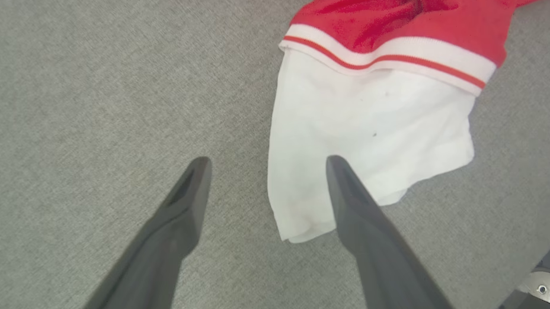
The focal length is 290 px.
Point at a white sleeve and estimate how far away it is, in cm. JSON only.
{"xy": [383, 116], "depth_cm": 17.4}
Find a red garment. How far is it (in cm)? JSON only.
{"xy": [375, 22], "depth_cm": 18.2}
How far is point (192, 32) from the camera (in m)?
0.201
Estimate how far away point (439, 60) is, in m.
0.158
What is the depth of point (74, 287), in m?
0.182
